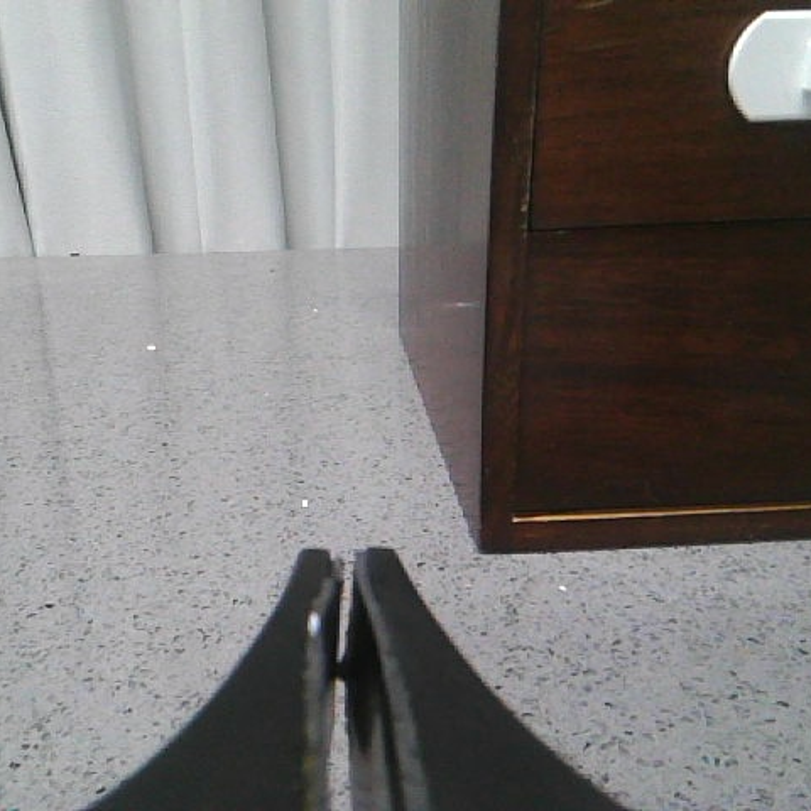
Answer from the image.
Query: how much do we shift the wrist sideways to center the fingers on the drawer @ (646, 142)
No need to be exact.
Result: Right: 9 centimeters
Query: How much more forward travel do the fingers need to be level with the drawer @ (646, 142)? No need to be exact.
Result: 16 centimeters
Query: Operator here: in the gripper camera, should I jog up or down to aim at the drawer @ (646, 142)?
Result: Up
